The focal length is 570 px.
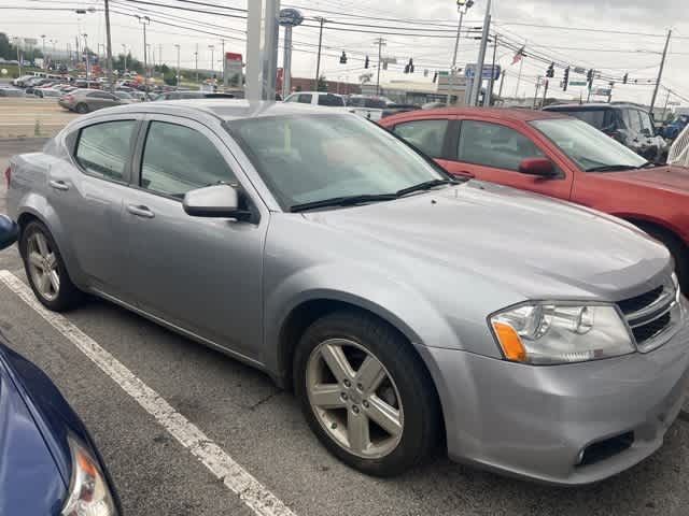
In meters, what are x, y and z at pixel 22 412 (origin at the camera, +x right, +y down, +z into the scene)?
(-0.86, 0.41, 1.53)

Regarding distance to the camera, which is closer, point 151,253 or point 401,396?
point 401,396

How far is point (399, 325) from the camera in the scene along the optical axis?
2193 mm

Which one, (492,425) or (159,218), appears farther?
(159,218)

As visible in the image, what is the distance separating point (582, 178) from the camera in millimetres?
4602

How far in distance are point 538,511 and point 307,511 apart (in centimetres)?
95

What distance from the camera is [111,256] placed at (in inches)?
139

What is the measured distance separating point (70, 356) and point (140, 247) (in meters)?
0.94

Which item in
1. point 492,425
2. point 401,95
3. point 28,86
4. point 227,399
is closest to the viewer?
point 492,425

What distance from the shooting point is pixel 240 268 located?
9.08 feet

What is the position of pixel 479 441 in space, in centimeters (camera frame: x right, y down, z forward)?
(50, 68, 211)

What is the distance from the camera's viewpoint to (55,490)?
133 cm

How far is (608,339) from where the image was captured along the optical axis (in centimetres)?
207

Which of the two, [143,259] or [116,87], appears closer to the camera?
[143,259]

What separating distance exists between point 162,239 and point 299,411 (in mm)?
1204

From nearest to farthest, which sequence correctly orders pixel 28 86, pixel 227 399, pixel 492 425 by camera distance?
1. pixel 492 425
2. pixel 227 399
3. pixel 28 86

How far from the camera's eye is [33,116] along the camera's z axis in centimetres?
2834

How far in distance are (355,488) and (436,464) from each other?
1.37 ft

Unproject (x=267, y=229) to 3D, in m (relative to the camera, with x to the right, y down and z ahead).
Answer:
(-0.36, -0.13, 2.68)

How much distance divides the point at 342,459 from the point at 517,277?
115 cm

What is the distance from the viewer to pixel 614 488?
2471 mm

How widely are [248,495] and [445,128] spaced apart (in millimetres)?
4030

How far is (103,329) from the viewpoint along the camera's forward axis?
4.02 meters
